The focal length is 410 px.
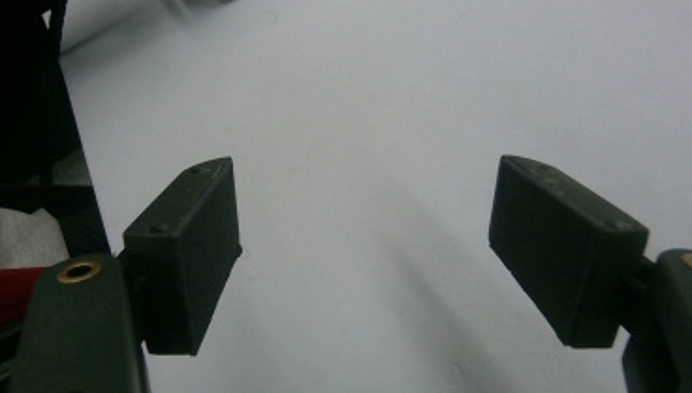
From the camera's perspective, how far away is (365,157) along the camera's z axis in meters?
0.21

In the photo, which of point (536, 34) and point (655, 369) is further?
point (536, 34)

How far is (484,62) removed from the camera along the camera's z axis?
224 mm

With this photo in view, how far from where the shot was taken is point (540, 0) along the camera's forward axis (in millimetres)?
241

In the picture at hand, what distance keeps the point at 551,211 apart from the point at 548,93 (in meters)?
0.14

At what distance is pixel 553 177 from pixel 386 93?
0.500 ft

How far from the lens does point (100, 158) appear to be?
271 millimetres

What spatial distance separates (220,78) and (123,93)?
90 millimetres

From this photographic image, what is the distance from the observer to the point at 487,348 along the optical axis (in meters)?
0.14

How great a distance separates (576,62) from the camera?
0.675ft

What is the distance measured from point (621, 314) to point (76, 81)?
414 millimetres

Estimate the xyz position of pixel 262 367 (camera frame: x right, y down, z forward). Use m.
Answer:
(-0.033, 0.067, 0.159)

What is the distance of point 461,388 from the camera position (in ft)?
0.45

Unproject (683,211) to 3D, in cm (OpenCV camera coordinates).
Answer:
(12.3, 0.5, 15.1)

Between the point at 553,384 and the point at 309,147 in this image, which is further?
the point at 309,147

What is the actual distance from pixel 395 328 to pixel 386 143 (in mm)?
94

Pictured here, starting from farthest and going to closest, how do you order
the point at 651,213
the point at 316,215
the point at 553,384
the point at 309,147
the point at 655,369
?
the point at 309,147, the point at 316,215, the point at 651,213, the point at 553,384, the point at 655,369

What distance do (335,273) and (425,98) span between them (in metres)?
0.11

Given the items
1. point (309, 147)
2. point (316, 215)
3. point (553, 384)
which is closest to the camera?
point (553, 384)

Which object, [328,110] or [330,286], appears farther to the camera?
[328,110]

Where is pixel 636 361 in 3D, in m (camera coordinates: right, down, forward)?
(0.049, 0.028, 0.070)

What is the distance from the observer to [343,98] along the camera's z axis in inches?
9.38

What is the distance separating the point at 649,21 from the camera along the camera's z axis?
0.684ft
